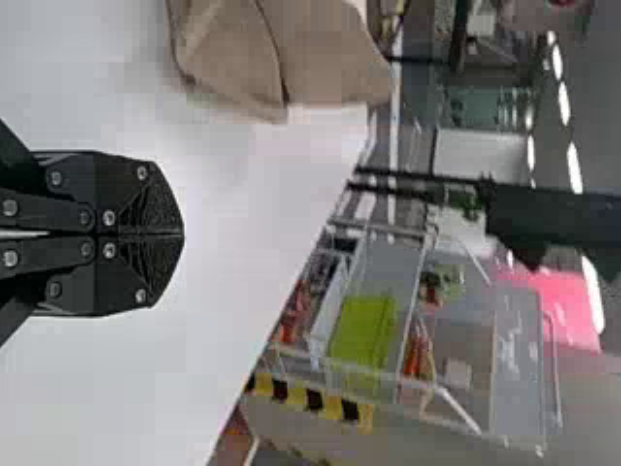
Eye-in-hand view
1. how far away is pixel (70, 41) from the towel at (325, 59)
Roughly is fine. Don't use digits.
Eighteen centimetres
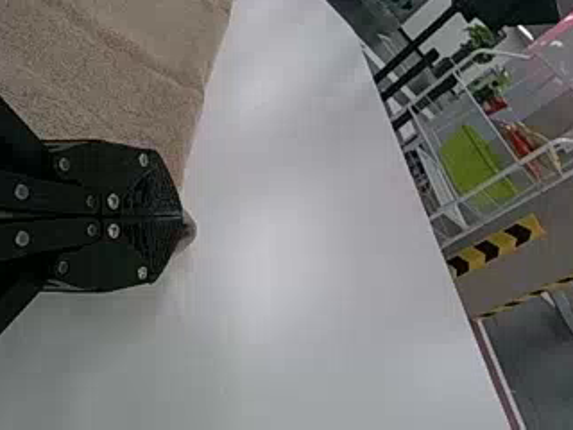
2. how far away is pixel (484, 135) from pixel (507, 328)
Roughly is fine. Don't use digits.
Two hundred thirty-eight centimetres
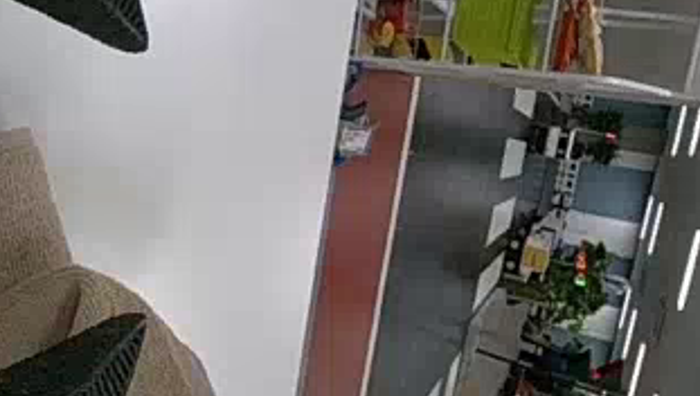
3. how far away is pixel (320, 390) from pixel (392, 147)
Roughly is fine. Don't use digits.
One hundred fifty-four centimetres
